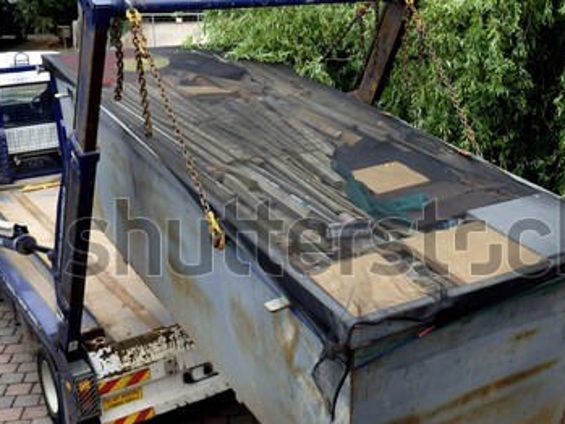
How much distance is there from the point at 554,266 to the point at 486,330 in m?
0.44

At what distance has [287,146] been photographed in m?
4.64

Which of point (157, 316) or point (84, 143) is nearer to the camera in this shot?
point (84, 143)

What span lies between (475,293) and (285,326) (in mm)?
863

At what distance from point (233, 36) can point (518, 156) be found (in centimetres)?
292

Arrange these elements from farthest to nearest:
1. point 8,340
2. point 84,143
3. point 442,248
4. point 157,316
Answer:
point 8,340
point 157,316
point 84,143
point 442,248

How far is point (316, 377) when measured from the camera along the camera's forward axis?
3312mm

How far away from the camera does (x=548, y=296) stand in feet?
11.9

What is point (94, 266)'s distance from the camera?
6229 mm

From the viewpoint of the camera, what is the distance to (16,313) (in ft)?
23.8

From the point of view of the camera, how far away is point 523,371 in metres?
3.79

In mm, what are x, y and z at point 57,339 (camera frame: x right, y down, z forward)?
(-1548, 880, 5333)

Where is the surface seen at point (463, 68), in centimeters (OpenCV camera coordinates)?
(145, -114, 607)

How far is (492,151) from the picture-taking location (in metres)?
6.41

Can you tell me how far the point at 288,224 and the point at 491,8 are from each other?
115 inches

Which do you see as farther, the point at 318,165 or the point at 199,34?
the point at 199,34

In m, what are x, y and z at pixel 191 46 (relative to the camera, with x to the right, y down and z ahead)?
(-0.86, -1.58, 7.48)

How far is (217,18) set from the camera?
7787 millimetres

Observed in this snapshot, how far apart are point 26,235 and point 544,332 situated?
12.3ft

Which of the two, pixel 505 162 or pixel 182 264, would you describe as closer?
pixel 182 264

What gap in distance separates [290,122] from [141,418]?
242 cm

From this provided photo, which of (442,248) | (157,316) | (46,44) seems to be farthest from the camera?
(46,44)

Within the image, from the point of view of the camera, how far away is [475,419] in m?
3.74
